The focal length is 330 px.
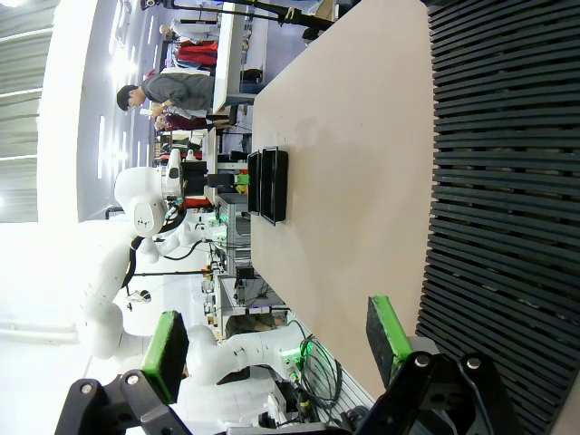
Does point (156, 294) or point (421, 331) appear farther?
point (156, 294)

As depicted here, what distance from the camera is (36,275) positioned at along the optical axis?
11.702 ft

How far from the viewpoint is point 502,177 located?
218mm

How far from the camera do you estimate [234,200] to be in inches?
111.88

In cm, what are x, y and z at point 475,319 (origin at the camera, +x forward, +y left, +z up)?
(24.9, -16.0, -8.2)

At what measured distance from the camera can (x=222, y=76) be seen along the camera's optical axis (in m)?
2.003

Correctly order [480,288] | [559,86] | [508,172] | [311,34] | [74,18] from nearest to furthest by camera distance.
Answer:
[559,86]
[508,172]
[480,288]
[311,34]
[74,18]

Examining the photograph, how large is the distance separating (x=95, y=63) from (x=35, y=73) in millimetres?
971

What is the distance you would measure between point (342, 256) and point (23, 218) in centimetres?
492.6

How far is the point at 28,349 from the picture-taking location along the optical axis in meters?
3.371

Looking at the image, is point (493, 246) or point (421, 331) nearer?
point (493, 246)

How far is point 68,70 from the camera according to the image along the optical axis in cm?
335.2

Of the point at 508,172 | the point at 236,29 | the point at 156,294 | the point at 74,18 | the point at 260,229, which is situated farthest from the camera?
the point at 74,18

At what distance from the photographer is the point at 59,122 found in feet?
11.316

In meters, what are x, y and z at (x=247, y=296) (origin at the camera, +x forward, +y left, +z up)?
(3.494, 0.492, -0.776)

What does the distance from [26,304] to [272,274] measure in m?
4.736

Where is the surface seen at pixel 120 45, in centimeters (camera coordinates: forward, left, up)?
(497.4, 327.5, 342.4)

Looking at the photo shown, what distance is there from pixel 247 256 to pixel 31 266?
332.7 cm

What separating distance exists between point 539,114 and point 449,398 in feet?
0.671

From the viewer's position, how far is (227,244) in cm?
265.5

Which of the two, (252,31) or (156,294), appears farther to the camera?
(252,31)

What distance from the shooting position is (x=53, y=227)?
3.612 metres

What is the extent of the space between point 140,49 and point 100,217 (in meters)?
4.470
